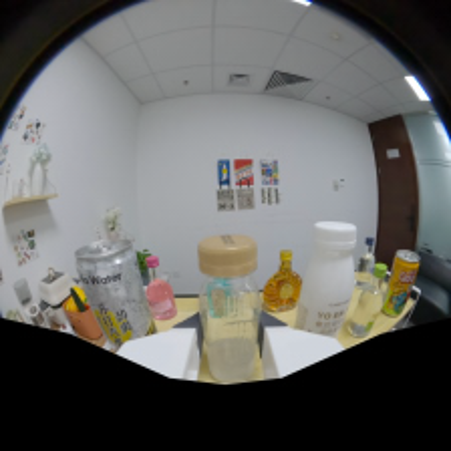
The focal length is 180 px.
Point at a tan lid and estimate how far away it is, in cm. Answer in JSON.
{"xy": [222, 256], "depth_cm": 8.7}
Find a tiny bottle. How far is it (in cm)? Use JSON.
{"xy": [160, 294], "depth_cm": 22.4}
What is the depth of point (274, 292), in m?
0.235
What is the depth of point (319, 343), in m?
0.064
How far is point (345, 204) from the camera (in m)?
2.024
